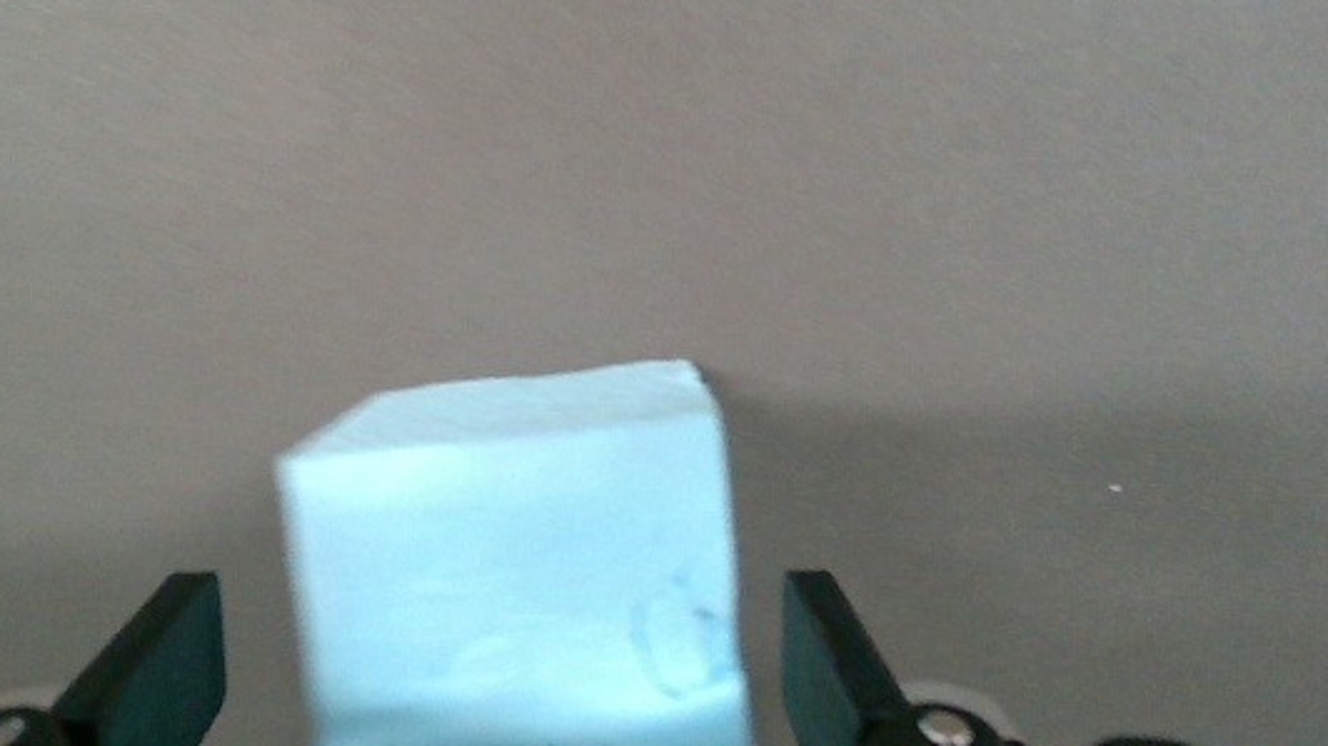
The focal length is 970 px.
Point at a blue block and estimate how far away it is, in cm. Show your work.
Location: (510, 542)
Edge pixels: (303, 650), (732, 605)
Size in the image = sqrt((732 - 303)^2 + (650 - 605)^2) = 431 px
Real size: about 7.2 cm
Distance = focal length * real size / size in the image = 970 * 7.2 / 431 = 16.2 cm
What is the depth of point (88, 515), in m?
0.188
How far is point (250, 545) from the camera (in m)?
0.187
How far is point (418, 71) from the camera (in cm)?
18.4
